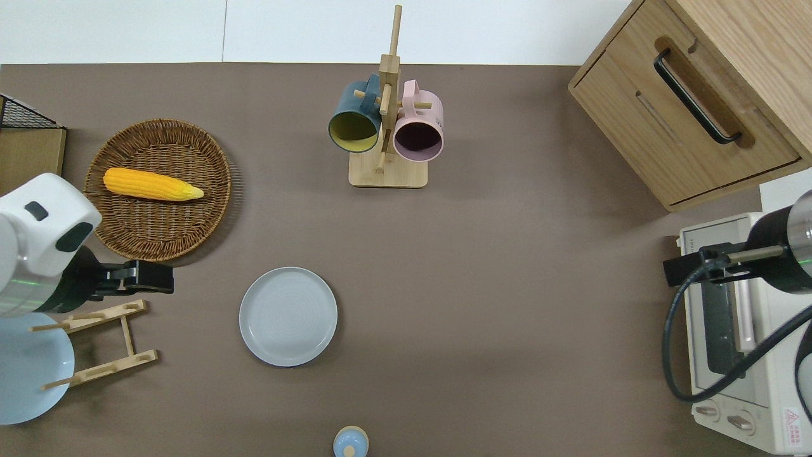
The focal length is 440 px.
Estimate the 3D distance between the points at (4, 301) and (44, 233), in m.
0.059
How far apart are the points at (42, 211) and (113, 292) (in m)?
0.134
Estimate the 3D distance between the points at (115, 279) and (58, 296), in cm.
6.0
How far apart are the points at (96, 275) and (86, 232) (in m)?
0.072
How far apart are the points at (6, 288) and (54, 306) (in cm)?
7.0
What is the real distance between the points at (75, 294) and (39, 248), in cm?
7.8
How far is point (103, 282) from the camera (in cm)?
45.1
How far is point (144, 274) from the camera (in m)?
0.467
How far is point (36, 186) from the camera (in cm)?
38.0
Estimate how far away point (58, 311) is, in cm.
42.3
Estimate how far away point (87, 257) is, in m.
0.435
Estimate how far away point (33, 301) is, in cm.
37.4
